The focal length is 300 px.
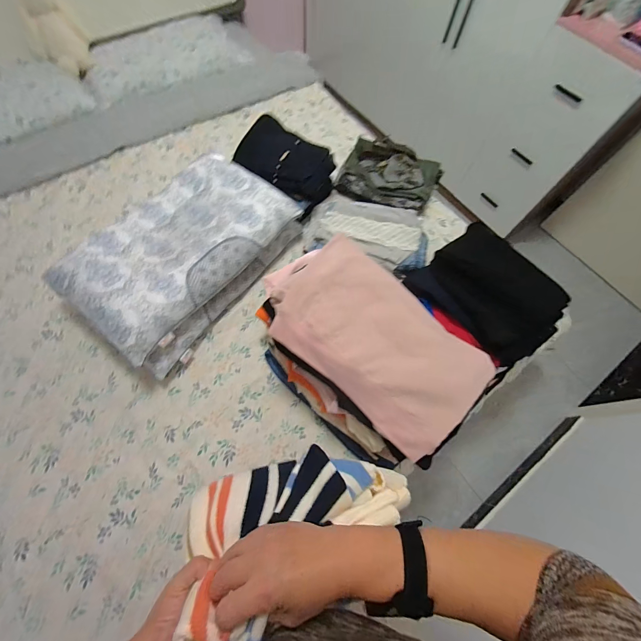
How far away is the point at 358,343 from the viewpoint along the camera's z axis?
624 millimetres

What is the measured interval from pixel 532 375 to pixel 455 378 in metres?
1.044

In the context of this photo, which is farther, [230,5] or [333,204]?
[230,5]

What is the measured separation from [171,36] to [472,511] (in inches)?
101.64

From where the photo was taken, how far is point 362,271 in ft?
2.208

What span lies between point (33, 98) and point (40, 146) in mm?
230

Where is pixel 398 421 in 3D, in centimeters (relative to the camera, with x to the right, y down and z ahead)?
(15.7, 20.3, 59.7)

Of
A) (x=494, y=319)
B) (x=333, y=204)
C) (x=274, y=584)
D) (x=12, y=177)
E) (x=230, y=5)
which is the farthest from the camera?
(x=230, y=5)

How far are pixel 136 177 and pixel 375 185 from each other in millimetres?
919

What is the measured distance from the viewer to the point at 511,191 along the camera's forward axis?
1.491 meters

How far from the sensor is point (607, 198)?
156.1 centimetres

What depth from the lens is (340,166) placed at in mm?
1254

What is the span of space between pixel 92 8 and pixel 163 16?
305 millimetres

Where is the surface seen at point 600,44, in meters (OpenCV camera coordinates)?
(0.946, -0.933, 1.004)

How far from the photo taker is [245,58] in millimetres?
1439

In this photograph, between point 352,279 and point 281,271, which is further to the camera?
point 281,271

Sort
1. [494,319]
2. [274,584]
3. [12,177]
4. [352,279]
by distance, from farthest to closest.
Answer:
[12,177]
[494,319]
[352,279]
[274,584]

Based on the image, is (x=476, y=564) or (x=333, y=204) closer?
(x=476, y=564)

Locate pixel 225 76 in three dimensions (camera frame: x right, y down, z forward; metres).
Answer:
(-0.446, -1.152, 1.398)

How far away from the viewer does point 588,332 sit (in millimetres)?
1568

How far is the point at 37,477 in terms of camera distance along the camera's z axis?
759 millimetres

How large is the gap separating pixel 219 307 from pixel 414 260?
2.057ft

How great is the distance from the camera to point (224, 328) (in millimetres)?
931
